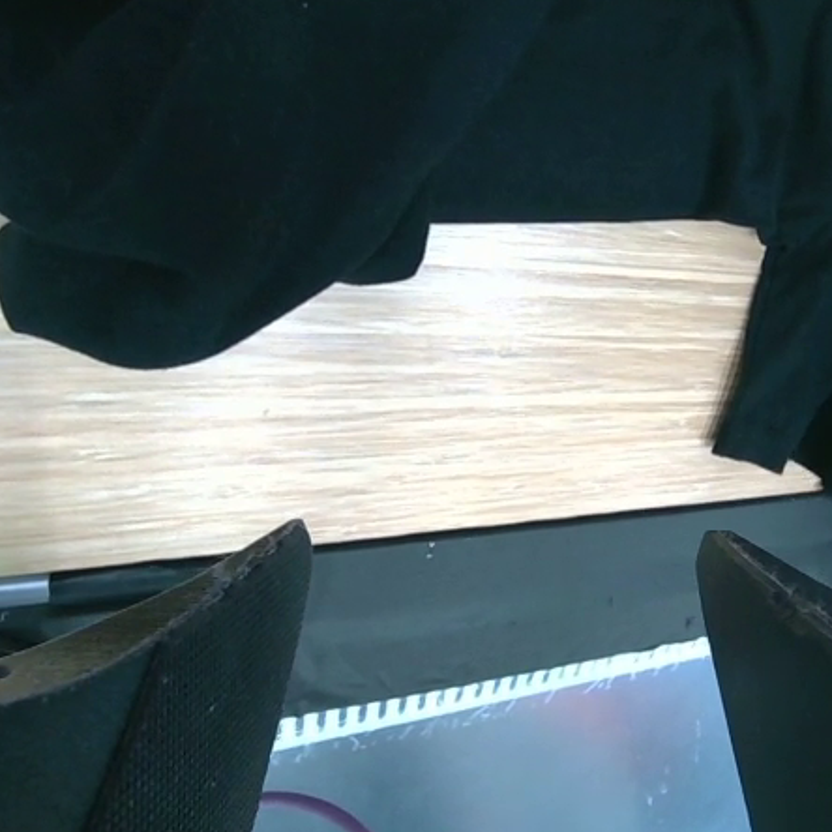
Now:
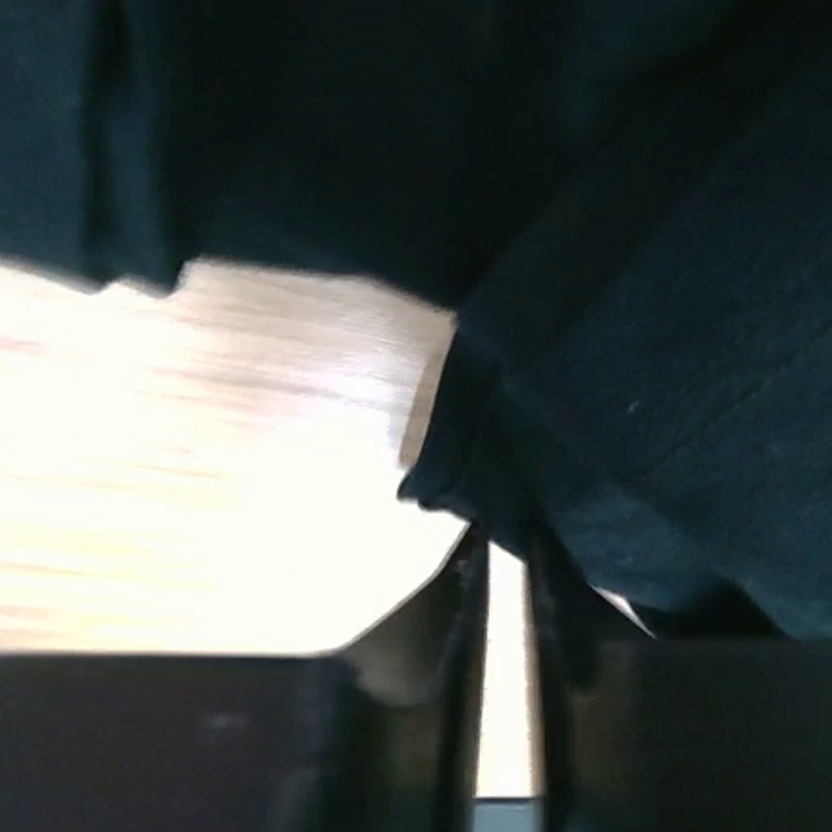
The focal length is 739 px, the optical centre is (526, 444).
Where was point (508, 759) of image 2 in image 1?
[398, 458]
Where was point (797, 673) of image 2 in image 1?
on the gripper
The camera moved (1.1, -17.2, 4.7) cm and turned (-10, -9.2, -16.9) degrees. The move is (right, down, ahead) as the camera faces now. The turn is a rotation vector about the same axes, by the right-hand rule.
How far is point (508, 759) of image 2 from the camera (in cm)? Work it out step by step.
Match in image 1: (398, 458)
Lens distortion: small
Without the rotation = (398, 458) rotated by (10, 9.2, 16.9) degrees = (536, 310)
Parallax in y = 310 - 759 = -449 px
Pixels from centre = 310 - 444 = -134 px
Depth = (focal length · move down - pixels from centre · move ahead) / parallax = (739 · (-17.2) - (-134) · 4.7) / (-449) = (-12710.8 - (-629.8)) / (-449) = -12081 / (-449) = 26.9 cm
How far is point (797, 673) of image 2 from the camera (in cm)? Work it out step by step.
Match in image 1: it moves with the camera, so can't triangulate
Estimated depth ≈ 3.4 cm
